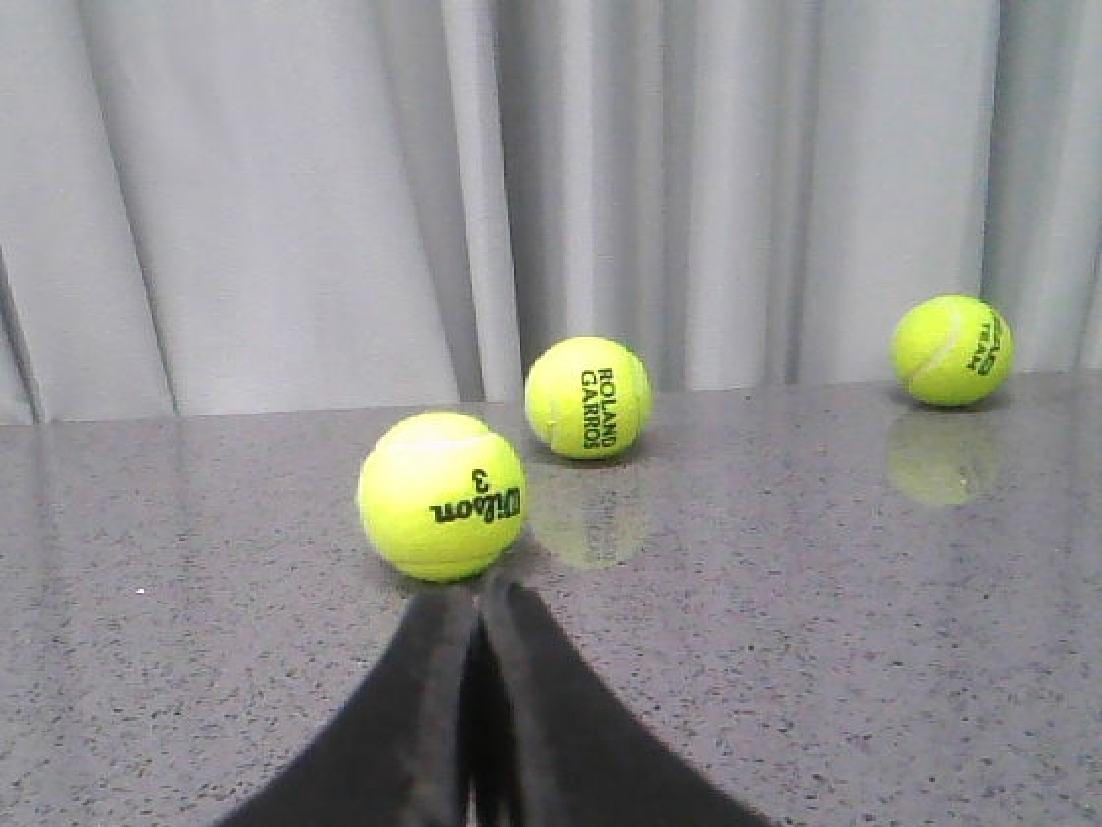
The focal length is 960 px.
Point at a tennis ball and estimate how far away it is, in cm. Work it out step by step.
Location: (443, 493)
Edges: (374, 446), (506, 545)
Size in the image = √((506 - 374)² + (545 - 446)²) = 165 px
Real size ≈ 6.6 cm
Depth = focal length · real size / size in the image = 960 · 6.6 / 165 = 38.4 cm
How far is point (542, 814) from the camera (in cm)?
7.1
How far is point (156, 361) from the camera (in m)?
0.675
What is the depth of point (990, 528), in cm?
41.6
